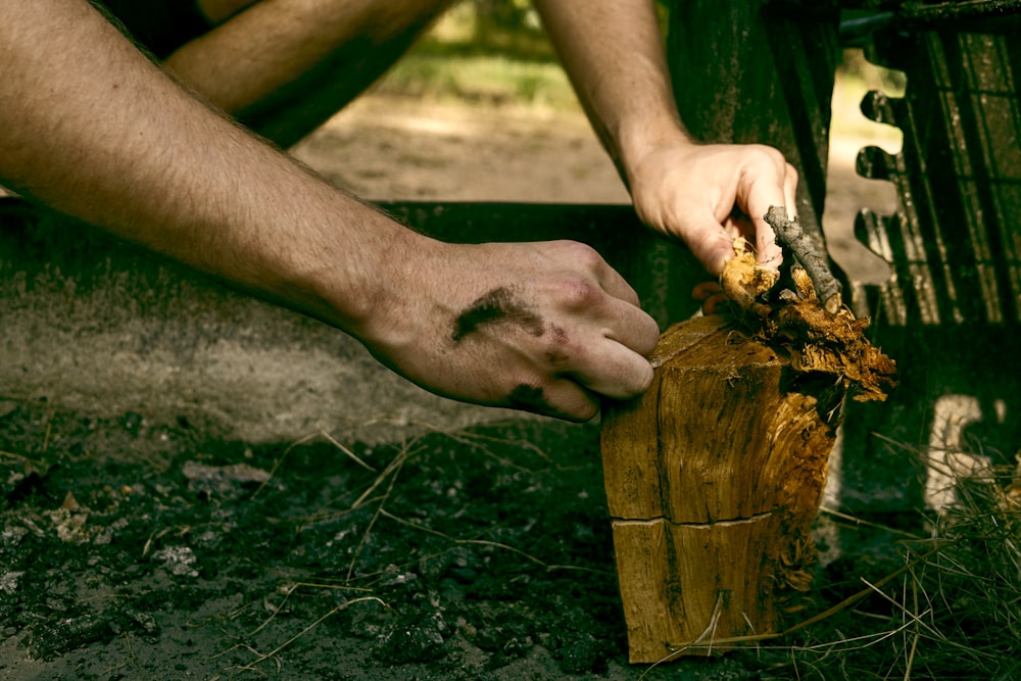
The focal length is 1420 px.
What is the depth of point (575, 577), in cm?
111.5
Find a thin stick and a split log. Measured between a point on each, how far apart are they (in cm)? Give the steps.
Thin stick: pixel (807, 256), depth ~ 94.1 cm
Split log: pixel (730, 467), depth ~ 97.4 cm
Offset across the image ~ 14.9 cm
Depth offset = 97.4 - 94.1 = 3.3 cm
Straight-line distance = sqrt(offset across the image**2 + depth offset**2) = sqrt(14.9**2 + 3.3**2) = 15.3 cm
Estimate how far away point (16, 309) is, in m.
1.364
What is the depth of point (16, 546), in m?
1.105
